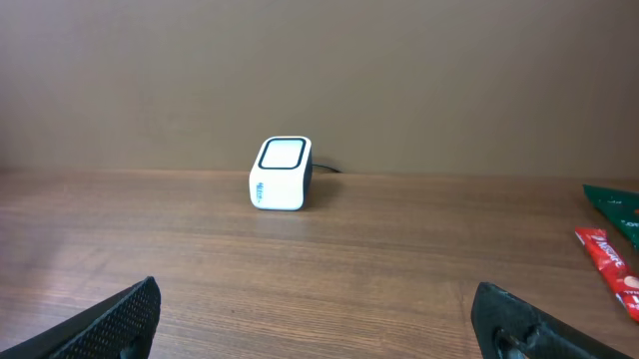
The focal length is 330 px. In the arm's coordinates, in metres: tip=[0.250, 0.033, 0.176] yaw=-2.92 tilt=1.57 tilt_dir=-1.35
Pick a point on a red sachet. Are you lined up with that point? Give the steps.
Red sachet: at (622, 279)
Spot straight below the gripper: below the picture
Error right in the picture ≈ 0.300 m
Error up in the picture ≈ 0.185 m
Picture right, in the arm's axes = (cos(yaw), sin(yaw)) = (cos(-2.92), sin(-2.92)) = (-0.976, -0.220)
Picture up, in the arm's axes = (-sin(yaw), cos(yaw)) = (0.220, -0.976)
Move = error right · picture right + error up · picture up = 0.300 · (-0.976, -0.220) + 0.185 · (0.220, -0.976) = (-0.252, -0.247) m
Goal = tip + move = (0.250, 0.033) + (-0.252, -0.247) = (-0.002, -0.214) m
Distance to move = √((-0.252)² + (-0.247)²) = 0.353 m
Lined up (within 0.02 m)? 0.353 ≥ 0.02, so no
